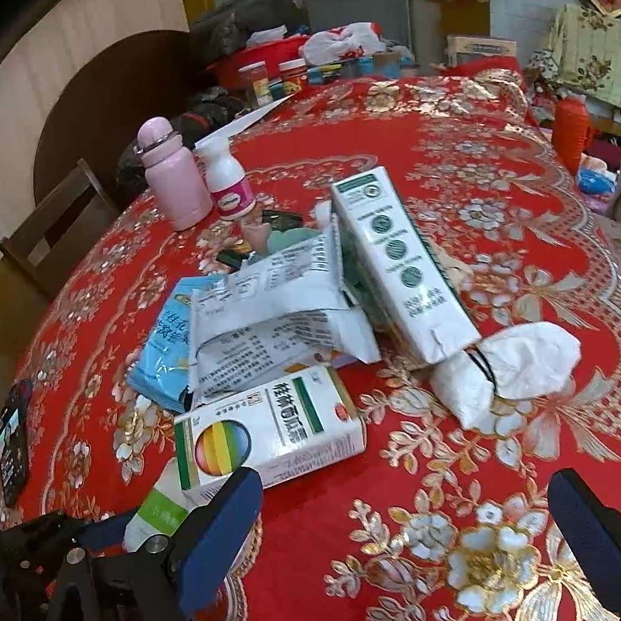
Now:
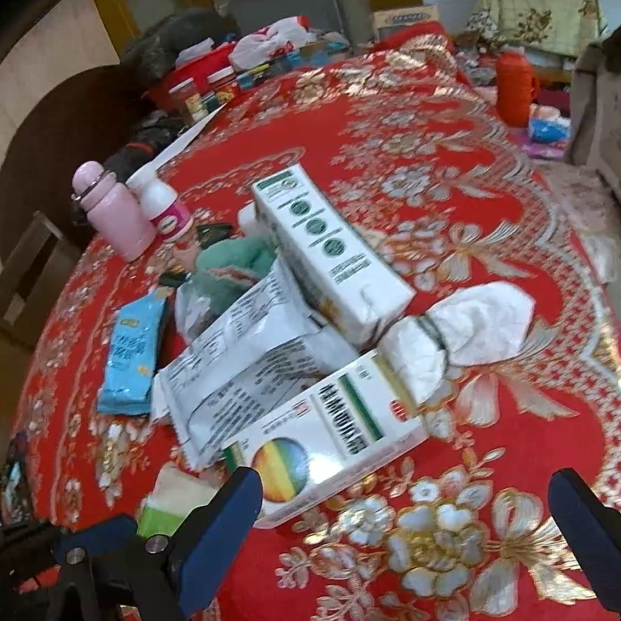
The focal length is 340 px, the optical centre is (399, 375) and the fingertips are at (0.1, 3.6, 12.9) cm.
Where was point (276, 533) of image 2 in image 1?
[331, 541]
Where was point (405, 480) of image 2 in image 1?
[471, 501]
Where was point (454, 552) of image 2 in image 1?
[508, 573]
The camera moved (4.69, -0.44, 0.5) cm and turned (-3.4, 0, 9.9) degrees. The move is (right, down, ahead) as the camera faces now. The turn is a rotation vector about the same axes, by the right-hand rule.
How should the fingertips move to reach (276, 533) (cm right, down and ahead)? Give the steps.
Same point in image 1: (331, 541)
Lens distortion: too large to triangulate
Depth: about 16.8 cm
Right of the camera: about -7.0 cm
Down from the camera: about 9.0 cm
From the fingertips = (right, down, depth) - fingertips = (-7.0, 9.0, 16.8) - (0.1, 3.6, 12.9) = (-7.1, 5.4, 3.9) cm
Would the fingertips close on that exact spot? no
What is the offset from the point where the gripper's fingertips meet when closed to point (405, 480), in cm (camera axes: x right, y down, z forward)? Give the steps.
Same point in image 1: (471, 501)
Lens distortion: too large to triangulate
Depth: about 17.2 cm
Right of the camera: about 0.3 cm
Down from the camera: about 5.5 cm
From the fingertips = (right, down, depth) - fingertips = (0.3, 5.5, 17.2) - (0.1, 3.6, 12.9) = (0.2, 1.9, 4.3) cm
Would the fingertips close on that exact spot? no
